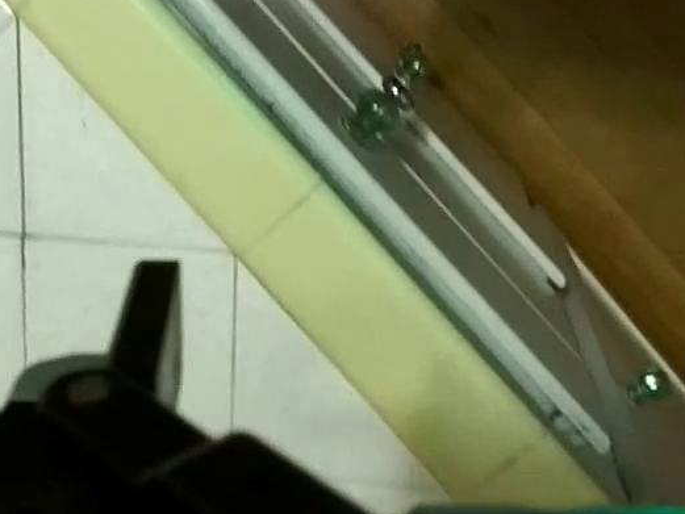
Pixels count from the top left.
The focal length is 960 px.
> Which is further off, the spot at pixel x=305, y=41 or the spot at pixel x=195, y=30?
The spot at pixel x=305, y=41, I'd say.
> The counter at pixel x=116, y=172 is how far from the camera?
I'd say 45 cm.
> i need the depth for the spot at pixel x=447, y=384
About 46 cm.
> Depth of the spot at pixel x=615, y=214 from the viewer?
135 cm, roughly.
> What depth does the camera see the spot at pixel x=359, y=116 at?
Looks like 59 cm.
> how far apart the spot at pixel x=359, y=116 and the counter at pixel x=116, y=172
They're about 18 cm apart.
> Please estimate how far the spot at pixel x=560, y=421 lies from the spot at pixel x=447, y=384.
Around 8 cm.
